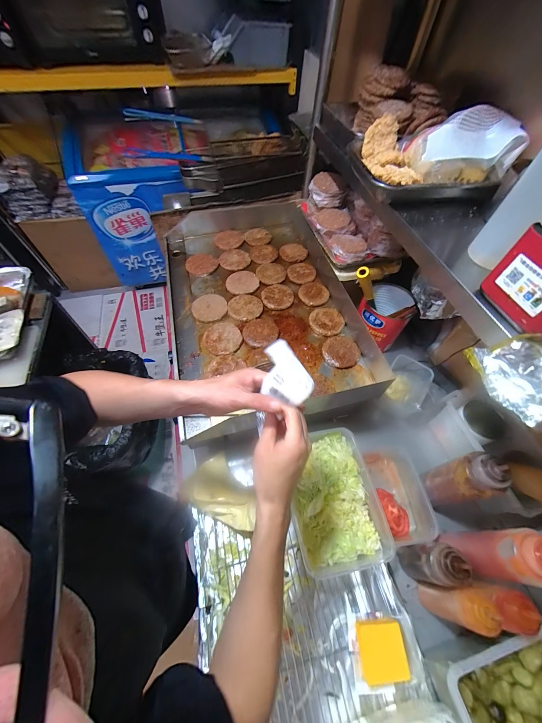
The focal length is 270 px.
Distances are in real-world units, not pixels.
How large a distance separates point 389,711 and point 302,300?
84.2 centimetres

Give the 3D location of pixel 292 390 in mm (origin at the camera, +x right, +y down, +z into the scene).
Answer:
(28, 38, 350)

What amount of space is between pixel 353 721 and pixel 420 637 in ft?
0.585

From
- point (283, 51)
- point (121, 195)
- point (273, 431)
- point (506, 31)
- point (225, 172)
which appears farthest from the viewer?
point (121, 195)

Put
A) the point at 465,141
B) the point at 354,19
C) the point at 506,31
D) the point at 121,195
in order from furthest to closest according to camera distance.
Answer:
the point at 121,195 > the point at 354,19 > the point at 506,31 > the point at 465,141

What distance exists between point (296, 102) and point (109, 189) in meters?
1.003

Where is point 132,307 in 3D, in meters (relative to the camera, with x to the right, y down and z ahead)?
(-0.927, -0.361, 1.802)

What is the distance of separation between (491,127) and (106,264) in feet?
6.049

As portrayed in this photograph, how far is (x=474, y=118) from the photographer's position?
477 mm

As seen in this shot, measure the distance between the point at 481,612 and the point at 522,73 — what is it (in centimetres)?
102.3

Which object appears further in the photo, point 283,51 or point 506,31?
point 283,51

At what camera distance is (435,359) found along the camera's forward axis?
2.853ft

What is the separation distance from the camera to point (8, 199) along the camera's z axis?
4.351ft

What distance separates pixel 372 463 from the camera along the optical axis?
27.17 inches

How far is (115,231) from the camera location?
4.816ft

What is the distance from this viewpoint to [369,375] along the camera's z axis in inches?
26.01

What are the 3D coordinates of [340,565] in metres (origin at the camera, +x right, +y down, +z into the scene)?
(0.138, 0.405, 0.536)

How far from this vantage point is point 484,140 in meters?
0.482

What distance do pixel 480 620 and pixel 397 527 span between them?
0.188 meters

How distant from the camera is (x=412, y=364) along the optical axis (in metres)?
0.857

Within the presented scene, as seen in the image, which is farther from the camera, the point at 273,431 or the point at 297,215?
the point at 297,215

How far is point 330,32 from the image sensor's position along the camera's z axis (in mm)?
598

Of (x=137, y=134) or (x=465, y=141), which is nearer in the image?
(x=465, y=141)
